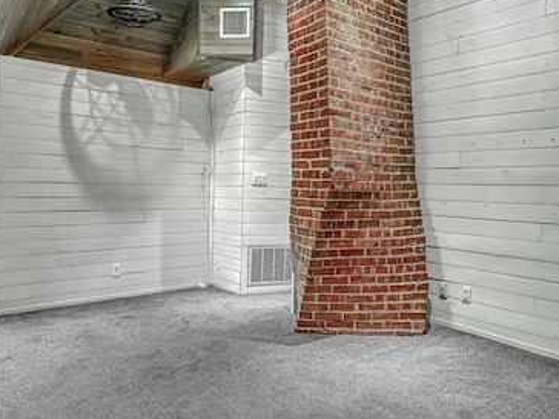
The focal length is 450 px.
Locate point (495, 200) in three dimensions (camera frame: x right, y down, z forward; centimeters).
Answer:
(147, -7, 307)

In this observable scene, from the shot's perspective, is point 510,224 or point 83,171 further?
point 83,171

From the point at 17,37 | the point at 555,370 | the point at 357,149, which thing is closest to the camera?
the point at 555,370

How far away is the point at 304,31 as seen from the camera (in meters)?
3.20

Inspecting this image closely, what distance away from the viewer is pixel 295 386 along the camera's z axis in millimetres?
2386

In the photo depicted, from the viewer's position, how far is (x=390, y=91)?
11.0ft

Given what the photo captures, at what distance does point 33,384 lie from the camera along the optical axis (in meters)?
2.43

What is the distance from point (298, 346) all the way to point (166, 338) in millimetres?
915

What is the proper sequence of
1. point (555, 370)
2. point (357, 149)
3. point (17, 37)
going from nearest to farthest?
point (555, 370)
point (357, 149)
point (17, 37)

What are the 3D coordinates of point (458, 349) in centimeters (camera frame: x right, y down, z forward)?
(115, 90, 293)

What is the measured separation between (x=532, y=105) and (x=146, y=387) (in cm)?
284

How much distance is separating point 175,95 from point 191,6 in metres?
0.90

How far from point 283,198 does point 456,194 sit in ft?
5.72

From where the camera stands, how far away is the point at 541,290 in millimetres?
2858

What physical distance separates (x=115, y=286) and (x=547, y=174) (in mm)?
3666

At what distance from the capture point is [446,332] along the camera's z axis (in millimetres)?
3269

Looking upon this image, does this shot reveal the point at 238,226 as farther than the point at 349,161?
Yes

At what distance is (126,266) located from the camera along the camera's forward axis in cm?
437

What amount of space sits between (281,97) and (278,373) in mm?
2781

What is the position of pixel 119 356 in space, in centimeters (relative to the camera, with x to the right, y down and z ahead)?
(-98, 90, 282)

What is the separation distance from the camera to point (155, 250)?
179 inches

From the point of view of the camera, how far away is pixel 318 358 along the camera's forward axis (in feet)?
9.08

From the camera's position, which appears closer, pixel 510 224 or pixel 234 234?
pixel 510 224
